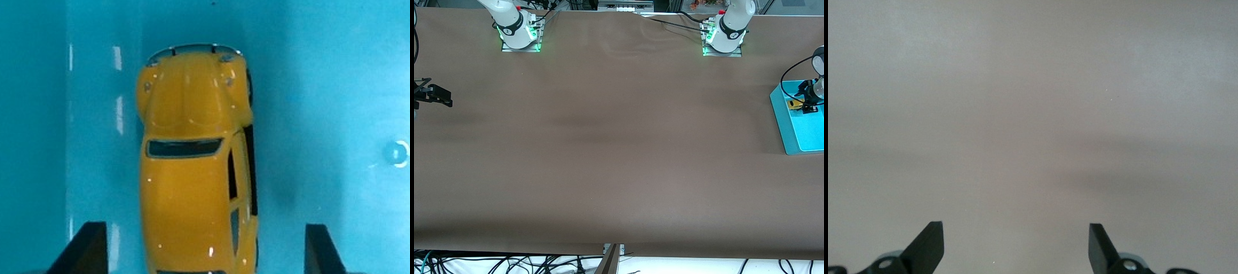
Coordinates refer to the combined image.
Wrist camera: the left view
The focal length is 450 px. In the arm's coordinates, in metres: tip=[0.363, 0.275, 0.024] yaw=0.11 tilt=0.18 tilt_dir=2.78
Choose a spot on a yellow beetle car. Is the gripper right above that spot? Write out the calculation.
Yellow beetle car: at (197, 179)
Spot straight below the gripper: (205, 241)
Error right in the picture ≈ -0.001 m
Error up in the picture ≈ 0.024 m
Picture right, in the arm's axes = (cos(yaw), sin(yaw)) = (cos(0.11), sin(0.11)) = (0.994, 0.110)
Picture up, in the arm's axes = (-sin(yaw), cos(yaw)) = (-0.110, 0.994)
Move = error right × picture right + error up × picture up = -0.001 × (0.994, 0.110) + 0.024 × (-0.110, 0.994) = (-0.004, 0.024) m
Target = tip + move = (0.363, 0.275) + (-0.004, 0.024) = (0.359, 0.299) m
Length of the move = √((-0.004)² + 0.024²) = 0.024 m
Lined up (within 0.02 m)? 0.024 ≥ 0.02, so no
